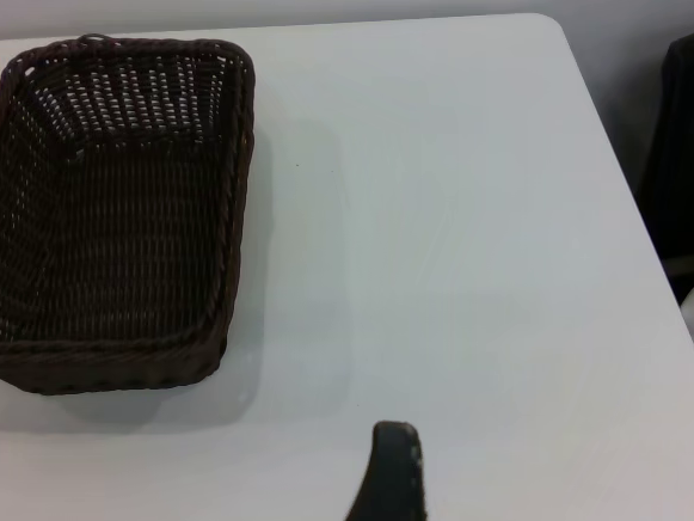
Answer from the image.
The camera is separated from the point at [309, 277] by 60.6 cm.
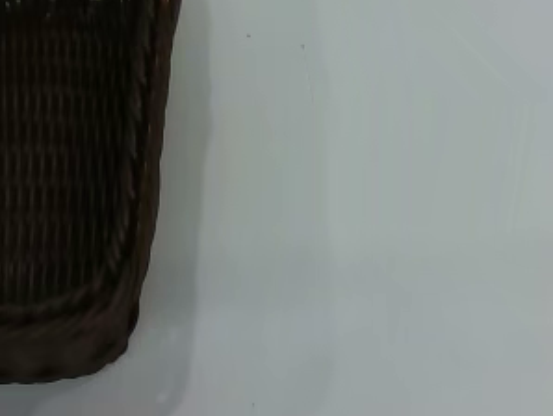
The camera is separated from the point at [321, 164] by 62.3 cm.
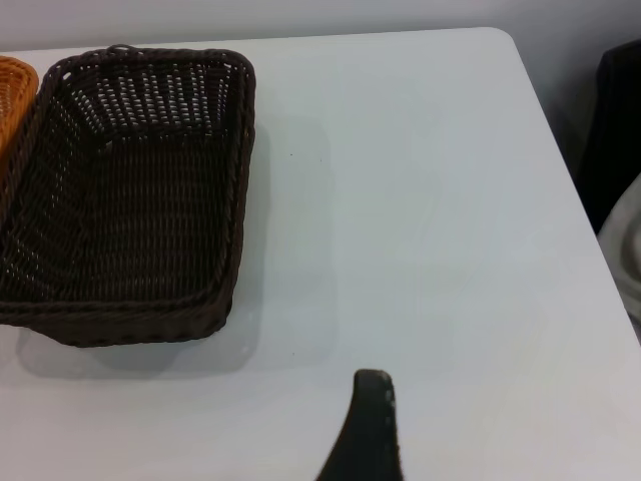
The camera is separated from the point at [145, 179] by 65.6 cm.
